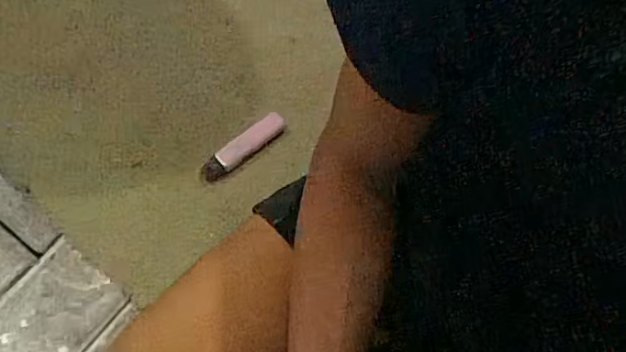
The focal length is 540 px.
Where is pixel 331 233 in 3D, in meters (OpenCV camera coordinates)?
(0.015, 0.046, 0.432)

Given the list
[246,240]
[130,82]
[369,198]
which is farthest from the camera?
[130,82]

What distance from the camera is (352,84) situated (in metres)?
0.40

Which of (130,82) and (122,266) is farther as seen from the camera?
(130,82)

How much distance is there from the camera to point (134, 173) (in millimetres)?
618

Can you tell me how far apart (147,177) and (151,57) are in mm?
157

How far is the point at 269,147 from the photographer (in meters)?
0.63

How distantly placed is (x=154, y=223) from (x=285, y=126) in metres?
0.18

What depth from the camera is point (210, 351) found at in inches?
17.04

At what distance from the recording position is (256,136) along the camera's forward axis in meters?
0.62

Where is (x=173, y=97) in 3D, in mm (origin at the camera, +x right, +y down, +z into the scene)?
(-172, -96, 660)

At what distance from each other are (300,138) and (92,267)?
10.60 inches

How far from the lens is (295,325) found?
43.8 cm

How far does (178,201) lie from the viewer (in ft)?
1.97

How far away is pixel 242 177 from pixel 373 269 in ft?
0.76

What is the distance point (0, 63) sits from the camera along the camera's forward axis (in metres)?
0.67

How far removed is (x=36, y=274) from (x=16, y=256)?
1.27 inches

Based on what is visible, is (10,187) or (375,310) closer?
(375,310)

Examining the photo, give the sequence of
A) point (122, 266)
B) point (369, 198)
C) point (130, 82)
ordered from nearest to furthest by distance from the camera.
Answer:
point (369, 198) → point (122, 266) → point (130, 82)

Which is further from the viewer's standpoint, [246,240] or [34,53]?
[34,53]

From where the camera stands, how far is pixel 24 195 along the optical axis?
23.87 inches

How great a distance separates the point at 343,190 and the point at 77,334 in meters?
0.33

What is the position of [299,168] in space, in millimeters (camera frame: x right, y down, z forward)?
(-15, -9, 625)
